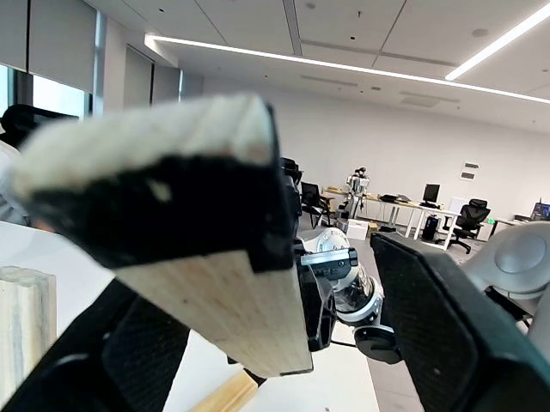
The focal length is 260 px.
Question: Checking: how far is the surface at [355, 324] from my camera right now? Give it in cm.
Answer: 31.4 cm

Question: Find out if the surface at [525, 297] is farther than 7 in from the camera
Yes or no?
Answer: yes

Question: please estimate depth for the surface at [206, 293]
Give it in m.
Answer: 0.055 m

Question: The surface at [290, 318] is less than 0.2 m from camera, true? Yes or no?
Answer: yes

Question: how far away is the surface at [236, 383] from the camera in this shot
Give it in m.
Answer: 0.378 m

